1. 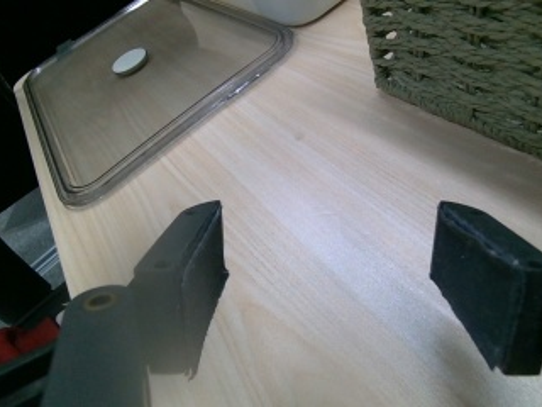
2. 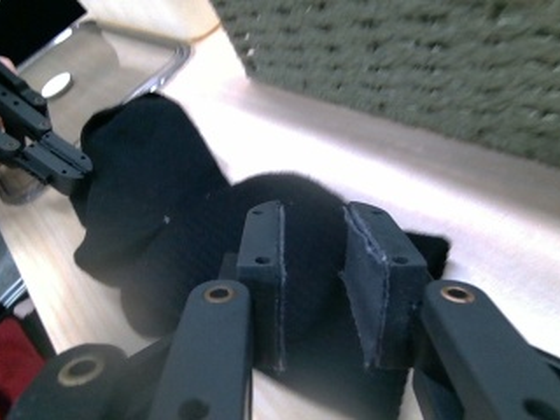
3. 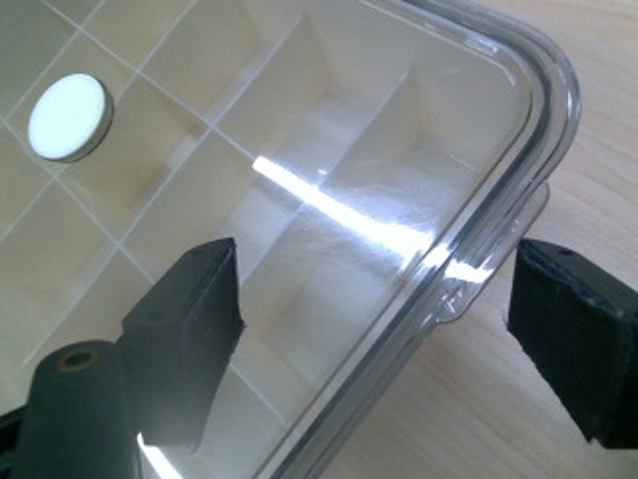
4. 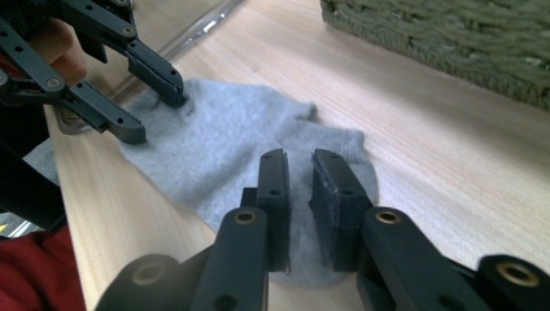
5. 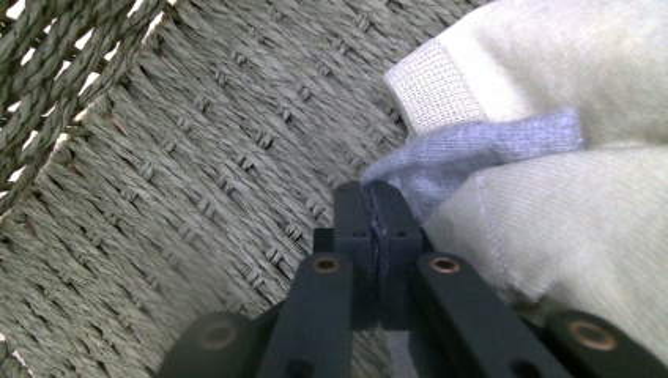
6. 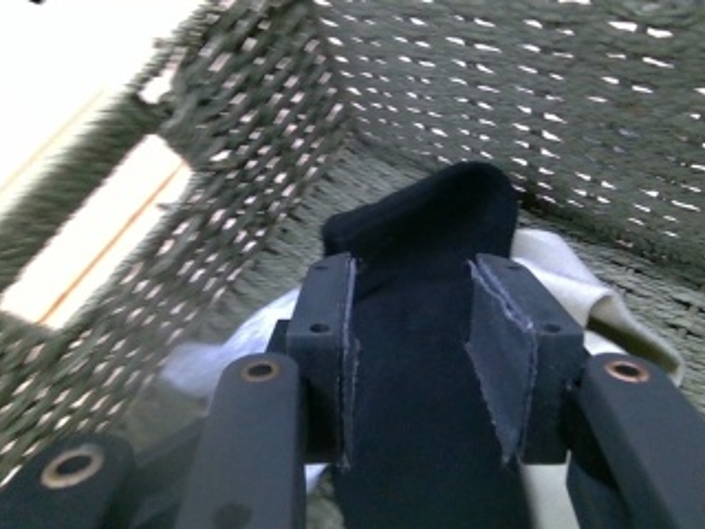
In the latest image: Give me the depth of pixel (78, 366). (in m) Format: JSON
{"estimate_m": 0.197}
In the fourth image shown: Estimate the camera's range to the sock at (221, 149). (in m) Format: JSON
{"estimate_m": 0.136}
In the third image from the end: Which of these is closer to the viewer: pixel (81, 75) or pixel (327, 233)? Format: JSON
{"estimate": "pixel (327, 233)"}
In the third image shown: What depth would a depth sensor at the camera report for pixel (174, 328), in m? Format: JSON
{"estimate_m": 0.068}
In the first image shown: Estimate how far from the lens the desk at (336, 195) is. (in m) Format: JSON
{"estimate_m": 0.173}
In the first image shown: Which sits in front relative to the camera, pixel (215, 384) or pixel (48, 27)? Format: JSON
{"estimate": "pixel (215, 384)"}
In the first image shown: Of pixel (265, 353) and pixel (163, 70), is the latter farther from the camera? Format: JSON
{"estimate": true}
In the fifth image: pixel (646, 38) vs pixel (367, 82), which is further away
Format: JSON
{"estimate": "pixel (367, 82)"}
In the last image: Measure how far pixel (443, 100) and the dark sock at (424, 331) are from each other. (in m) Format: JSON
{"estimate_m": 0.104}
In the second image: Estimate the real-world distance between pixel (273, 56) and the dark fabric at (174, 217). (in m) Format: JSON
{"estimate_m": 0.115}
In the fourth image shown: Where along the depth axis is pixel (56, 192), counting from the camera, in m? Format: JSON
{"estimate_m": 0.420}
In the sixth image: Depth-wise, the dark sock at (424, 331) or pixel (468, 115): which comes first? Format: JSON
{"estimate": "dark sock at (424, 331)"}
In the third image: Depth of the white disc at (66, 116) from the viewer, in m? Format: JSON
{"estimate_m": 0.162}
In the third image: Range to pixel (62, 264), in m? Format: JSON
{"estimate_m": 0.226}
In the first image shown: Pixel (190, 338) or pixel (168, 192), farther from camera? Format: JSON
{"estimate": "pixel (168, 192)"}
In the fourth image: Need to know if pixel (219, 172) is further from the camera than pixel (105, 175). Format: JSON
{"estimate": false}
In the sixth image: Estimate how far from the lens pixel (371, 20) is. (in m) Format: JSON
{"estimate_m": 0.191}
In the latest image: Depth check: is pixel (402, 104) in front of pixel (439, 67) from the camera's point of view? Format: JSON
{"estimate": false}
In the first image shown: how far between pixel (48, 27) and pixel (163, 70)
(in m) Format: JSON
{"estimate_m": 0.998}
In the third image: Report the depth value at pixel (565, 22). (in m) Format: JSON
{"estimate_m": 0.196}
